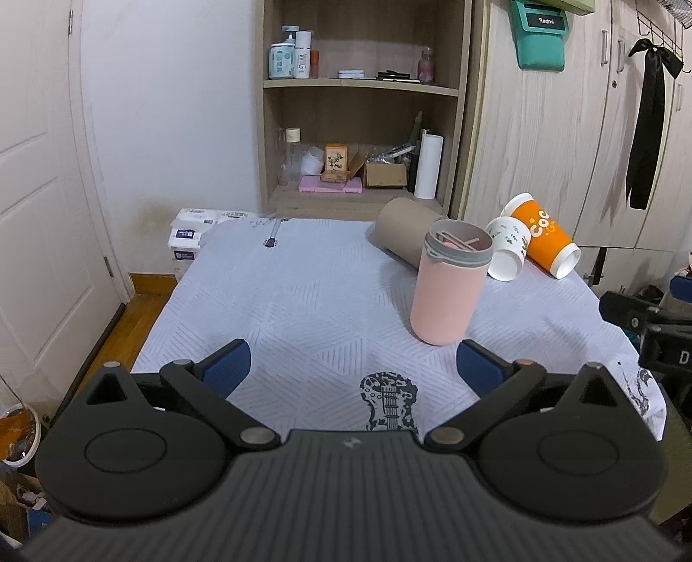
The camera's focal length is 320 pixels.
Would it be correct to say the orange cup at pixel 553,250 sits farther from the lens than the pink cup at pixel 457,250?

yes

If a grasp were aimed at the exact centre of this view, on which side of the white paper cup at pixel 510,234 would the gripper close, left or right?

left

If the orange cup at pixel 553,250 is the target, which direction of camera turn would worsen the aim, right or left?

left

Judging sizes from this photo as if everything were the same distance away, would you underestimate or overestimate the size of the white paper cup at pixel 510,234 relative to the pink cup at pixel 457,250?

underestimate

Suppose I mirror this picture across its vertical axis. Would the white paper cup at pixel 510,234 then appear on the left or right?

left

